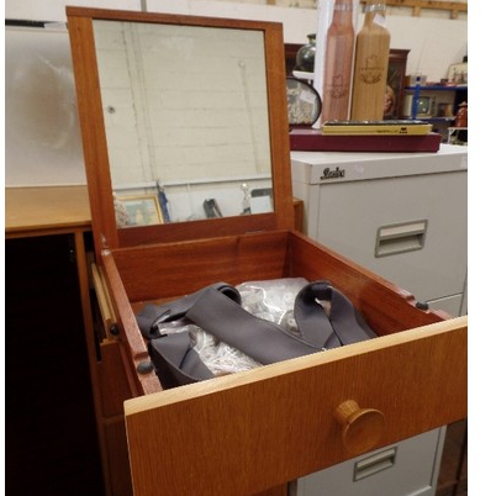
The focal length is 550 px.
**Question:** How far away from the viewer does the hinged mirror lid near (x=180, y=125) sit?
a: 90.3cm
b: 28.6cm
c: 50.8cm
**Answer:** a

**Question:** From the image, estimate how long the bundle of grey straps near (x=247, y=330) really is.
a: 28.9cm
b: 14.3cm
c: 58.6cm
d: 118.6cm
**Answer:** a

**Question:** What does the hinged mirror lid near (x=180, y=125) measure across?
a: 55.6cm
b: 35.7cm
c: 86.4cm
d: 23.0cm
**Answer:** b

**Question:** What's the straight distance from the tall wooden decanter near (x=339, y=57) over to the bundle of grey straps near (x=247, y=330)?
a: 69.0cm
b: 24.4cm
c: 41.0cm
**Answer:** a

